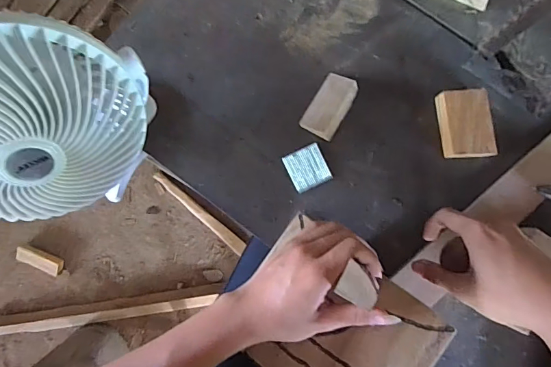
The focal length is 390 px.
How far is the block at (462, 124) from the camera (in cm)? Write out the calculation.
Endpoints: (458, 90), (470, 158)
True size ≈ 7.6 cm
Size in the image = √((470 − 458)² + (158 − 90)²) = 69 px
Distance from the camera = focal length × true size / size in the image = 390 × 7.6 / 69 = 43.0 cm
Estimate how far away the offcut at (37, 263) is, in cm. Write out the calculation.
Endpoints: (15, 249), (64, 271)
True size ≈ 15.0 cm
Size in the image = √((64 − 15)² + (271 − 249)²) = 54 px
Distance from the camera = focal length × true size / size in the image = 390 × 15.0 / 54 = 108.3 cm
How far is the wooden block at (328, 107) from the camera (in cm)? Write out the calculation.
Endpoints: (347, 77), (313, 134)
True size ≈ 7.4 cm
Size in the image = √((347 − 313)² + (134 − 77)²) = 66 px
Distance from the camera = focal length × true size / size in the image = 390 × 7.4 / 66 = 43.7 cm
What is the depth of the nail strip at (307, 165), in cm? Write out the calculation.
Endpoints: (298, 149), (316, 187)
True size ≈ 4.6 cm
Size in the image = √((316 − 298)² + (187 − 149)²) = 42 px
Distance from the camera = focal length × true size / size in the image = 390 × 4.6 / 42 = 42.7 cm
